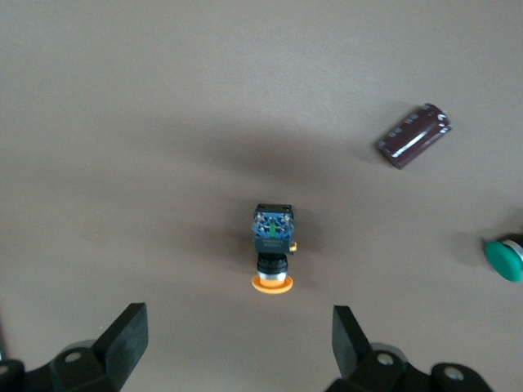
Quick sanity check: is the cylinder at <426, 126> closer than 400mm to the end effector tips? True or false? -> true
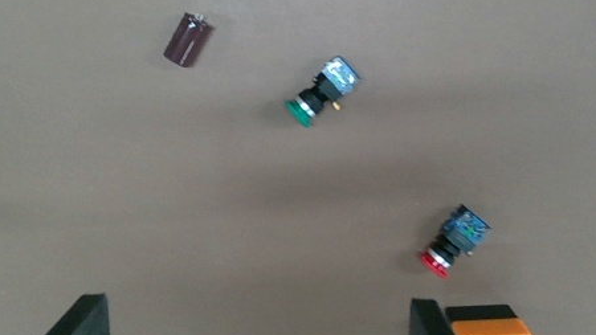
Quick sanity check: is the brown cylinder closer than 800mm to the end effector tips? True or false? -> true
